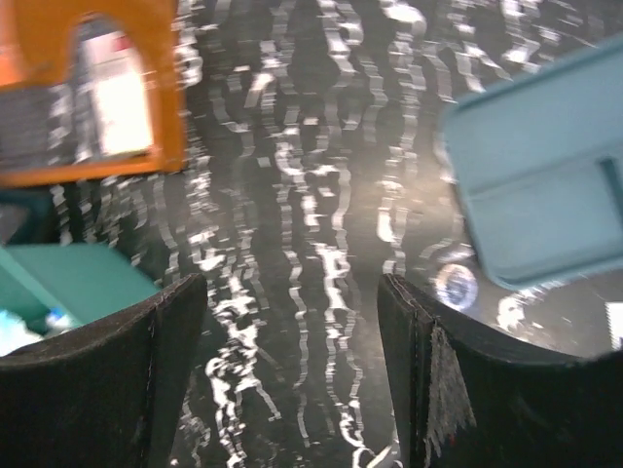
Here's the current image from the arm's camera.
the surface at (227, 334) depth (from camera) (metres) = 0.392
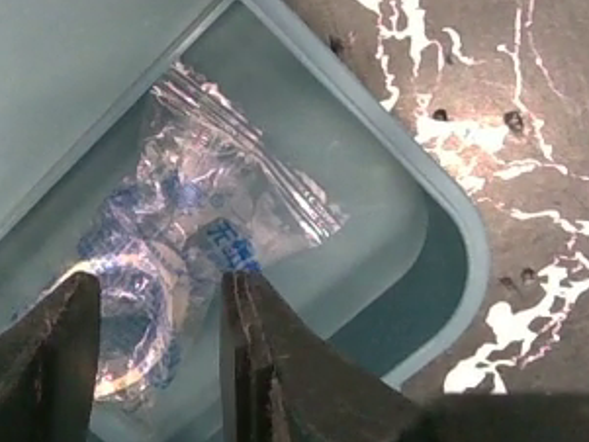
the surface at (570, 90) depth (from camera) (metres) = 0.171
